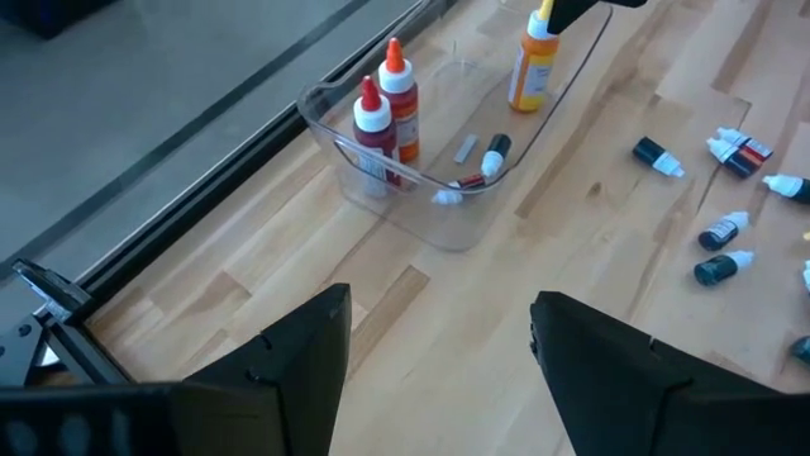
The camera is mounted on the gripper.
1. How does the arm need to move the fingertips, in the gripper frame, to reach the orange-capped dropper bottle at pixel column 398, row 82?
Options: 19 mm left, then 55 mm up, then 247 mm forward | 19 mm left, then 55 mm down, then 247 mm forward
19 mm left, then 55 mm up, then 247 mm forward
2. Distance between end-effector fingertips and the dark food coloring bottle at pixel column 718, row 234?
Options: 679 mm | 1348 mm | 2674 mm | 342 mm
342 mm
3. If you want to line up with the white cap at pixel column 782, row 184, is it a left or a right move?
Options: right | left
right
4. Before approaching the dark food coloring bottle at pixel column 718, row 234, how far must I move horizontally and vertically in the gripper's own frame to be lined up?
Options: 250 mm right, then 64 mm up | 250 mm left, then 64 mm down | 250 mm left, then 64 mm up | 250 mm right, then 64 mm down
250 mm right, then 64 mm down
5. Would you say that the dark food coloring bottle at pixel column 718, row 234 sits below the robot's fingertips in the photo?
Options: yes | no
no
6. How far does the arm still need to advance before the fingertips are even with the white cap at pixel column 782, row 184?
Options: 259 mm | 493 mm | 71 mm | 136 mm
259 mm
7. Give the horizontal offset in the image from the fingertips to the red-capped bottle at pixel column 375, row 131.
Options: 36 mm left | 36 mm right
36 mm left
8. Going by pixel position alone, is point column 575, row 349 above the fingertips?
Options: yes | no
no
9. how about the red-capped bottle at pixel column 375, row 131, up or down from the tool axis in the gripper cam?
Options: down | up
up
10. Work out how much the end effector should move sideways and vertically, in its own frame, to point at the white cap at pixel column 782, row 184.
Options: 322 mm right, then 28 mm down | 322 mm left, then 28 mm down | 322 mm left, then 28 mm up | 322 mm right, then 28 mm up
322 mm right, then 28 mm down
